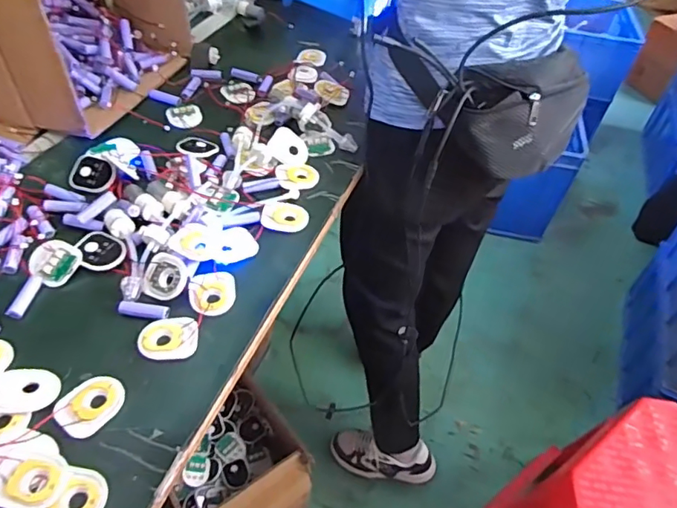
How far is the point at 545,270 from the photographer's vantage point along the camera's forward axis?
152.6cm

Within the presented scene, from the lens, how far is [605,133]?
2158 millimetres

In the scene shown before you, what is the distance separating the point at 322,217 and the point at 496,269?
1.048 meters

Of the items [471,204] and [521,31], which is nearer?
[521,31]

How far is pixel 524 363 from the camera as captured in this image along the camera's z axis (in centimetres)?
139.8

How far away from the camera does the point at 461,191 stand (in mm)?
783

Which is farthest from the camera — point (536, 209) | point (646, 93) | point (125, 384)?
point (646, 93)

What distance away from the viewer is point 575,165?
4.790 ft

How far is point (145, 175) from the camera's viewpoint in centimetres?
68.9

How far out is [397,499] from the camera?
1.111m

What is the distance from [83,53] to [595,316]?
146.1 cm

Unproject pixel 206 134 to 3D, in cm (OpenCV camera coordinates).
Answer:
(-19.8, -17.8, 77.4)

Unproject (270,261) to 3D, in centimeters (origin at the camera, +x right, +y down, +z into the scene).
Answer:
(-8.1, 0.8, 61.3)

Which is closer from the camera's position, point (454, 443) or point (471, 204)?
point (471, 204)

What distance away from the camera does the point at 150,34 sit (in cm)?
89.5

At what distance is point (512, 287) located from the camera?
1.545 meters

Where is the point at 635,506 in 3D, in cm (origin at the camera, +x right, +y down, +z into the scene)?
(42.1, 35.9, 72.9)

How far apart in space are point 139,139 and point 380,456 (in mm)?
783

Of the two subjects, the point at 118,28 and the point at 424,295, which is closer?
the point at 118,28

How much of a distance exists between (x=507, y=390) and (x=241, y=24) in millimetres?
1060

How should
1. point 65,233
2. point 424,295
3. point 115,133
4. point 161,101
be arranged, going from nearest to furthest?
point 65,233 < point 115,133 < point 161,101 < point 424,295

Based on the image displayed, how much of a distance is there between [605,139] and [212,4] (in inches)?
67.52

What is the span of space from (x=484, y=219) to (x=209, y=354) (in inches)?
24.83
